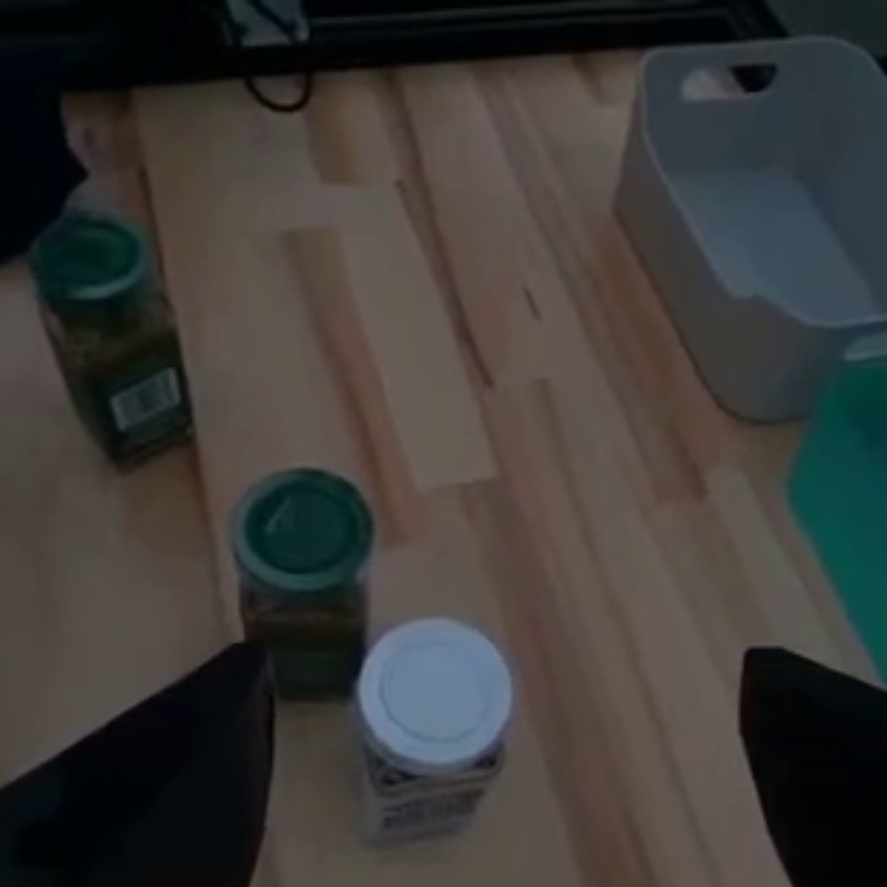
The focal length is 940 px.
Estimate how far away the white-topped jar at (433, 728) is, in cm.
27.0
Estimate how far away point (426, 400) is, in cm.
46.0
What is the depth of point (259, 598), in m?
0.30
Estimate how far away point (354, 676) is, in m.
0.36
